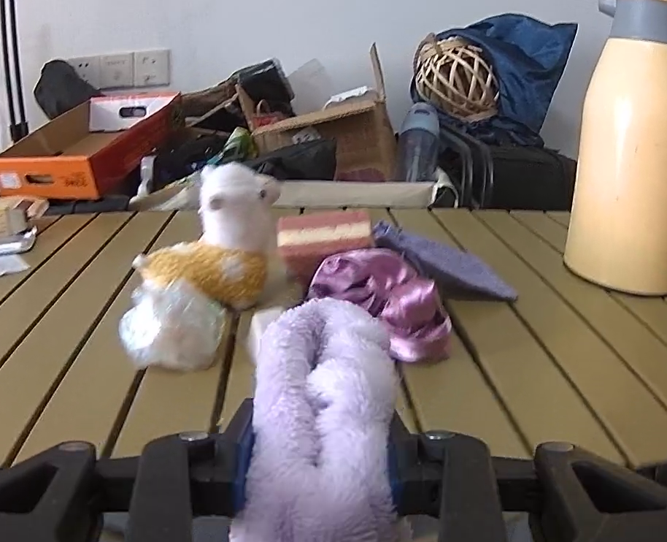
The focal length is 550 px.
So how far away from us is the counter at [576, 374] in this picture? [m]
The camera sees the counter at [576, 374] at a depth of 0.363 metres.
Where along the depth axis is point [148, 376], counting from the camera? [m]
Point [148, 376] has a depth from the camera of 0.356 metres.
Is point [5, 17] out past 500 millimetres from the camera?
Yes.
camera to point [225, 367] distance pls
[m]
The z-distance from the camera to point [225, 367] is 0.371 metres.
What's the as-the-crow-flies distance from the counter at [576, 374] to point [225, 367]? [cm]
Going straight from the counter at [576, 374] to point [225, 367] covers 25.1 centimetres.
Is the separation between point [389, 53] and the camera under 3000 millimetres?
Yes.
